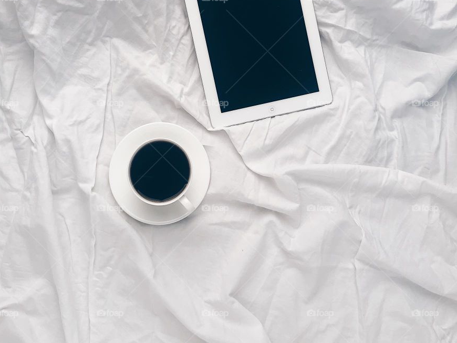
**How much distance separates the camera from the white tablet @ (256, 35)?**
1.129 m

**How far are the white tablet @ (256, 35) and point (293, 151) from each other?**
0.182 m

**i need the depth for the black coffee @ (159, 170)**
1.046 m

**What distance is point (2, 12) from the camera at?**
1.099 m

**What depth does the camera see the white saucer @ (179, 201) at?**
1.067 m

